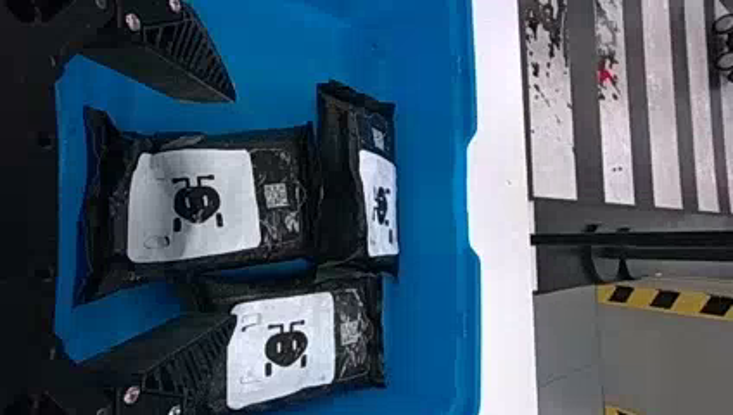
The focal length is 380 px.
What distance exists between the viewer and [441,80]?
0.888ft

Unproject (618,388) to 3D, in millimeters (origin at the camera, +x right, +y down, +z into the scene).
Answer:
(1239, 918, 1871)

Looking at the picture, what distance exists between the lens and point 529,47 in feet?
5.959

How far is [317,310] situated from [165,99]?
150mm

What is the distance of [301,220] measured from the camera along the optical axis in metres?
0.228

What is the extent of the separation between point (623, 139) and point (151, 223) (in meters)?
2.756

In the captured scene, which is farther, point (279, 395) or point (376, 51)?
point (376, 51)

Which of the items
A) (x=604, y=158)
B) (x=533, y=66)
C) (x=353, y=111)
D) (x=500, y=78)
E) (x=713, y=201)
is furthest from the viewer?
(x=713, y=201)

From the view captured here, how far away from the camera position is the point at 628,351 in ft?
6.029

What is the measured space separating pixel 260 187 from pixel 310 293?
2.71 inches

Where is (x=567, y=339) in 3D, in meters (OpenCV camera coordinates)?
(0.938, 0.640, 1.782)

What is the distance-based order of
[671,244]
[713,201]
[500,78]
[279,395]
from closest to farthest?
1. [279,395]
2. [500,78]
3. [671,244]
4. [713,201]

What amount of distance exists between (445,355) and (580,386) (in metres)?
1.991

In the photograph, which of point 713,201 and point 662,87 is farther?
point 713,201

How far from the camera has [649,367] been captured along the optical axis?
1.764 meters

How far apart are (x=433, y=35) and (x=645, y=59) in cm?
318.0

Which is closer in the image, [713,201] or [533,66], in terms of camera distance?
[533,66]

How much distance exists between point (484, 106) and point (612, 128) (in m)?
2.328

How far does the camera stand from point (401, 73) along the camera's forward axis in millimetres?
292

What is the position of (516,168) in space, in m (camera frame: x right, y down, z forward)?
(0.158, -0.041, 0.412)

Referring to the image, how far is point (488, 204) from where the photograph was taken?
0.377m

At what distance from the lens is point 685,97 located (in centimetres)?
305.6

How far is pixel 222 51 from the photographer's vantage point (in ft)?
0.773
